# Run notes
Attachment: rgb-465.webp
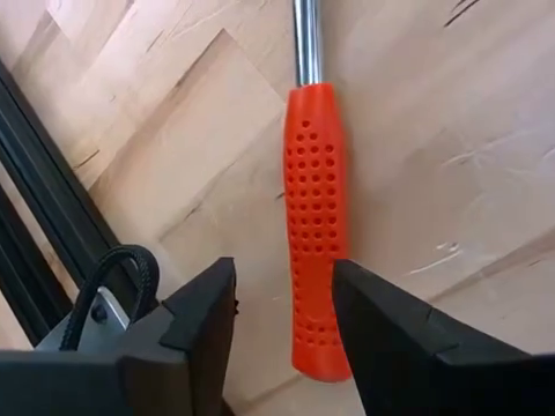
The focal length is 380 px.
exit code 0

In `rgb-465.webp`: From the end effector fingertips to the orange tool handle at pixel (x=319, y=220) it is 1.2 inches.
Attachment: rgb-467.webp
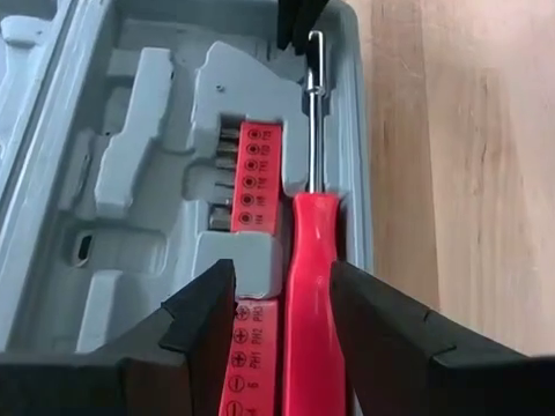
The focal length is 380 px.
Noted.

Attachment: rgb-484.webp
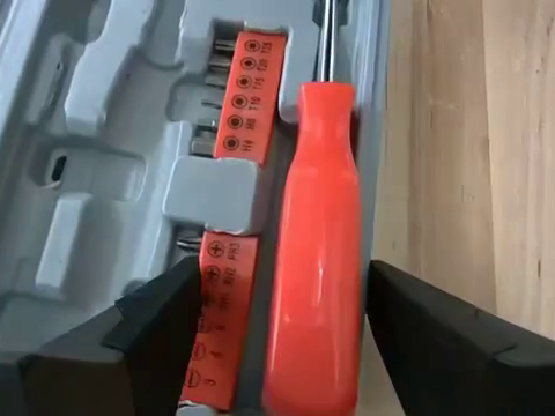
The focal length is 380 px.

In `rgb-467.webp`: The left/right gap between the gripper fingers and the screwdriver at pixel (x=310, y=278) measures 0.4 inches right.
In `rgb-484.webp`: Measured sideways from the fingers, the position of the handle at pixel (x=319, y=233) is 0.3 inches right.
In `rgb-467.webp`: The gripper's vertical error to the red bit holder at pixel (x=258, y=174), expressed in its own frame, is 0.8 inches up.
